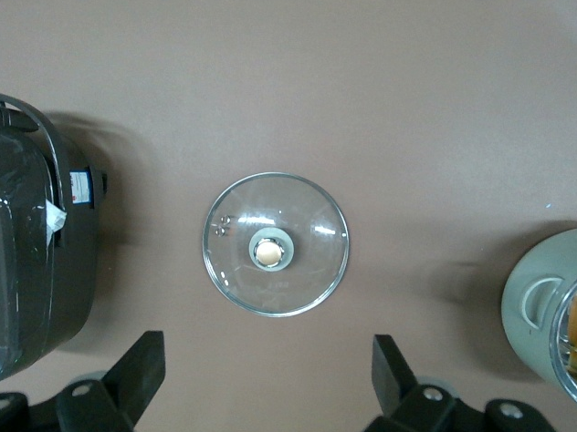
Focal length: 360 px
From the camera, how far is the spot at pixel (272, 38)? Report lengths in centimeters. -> About 55.4 centimeters.
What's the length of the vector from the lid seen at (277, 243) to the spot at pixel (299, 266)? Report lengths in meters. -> About 0.079 meters.
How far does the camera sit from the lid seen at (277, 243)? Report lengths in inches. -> About 20.8 inches.
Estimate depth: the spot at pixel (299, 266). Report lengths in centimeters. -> About 58.4 centimeters.
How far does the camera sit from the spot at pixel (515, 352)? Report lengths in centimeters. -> About 54.7 centimeters.
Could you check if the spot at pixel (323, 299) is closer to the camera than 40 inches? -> Yes.
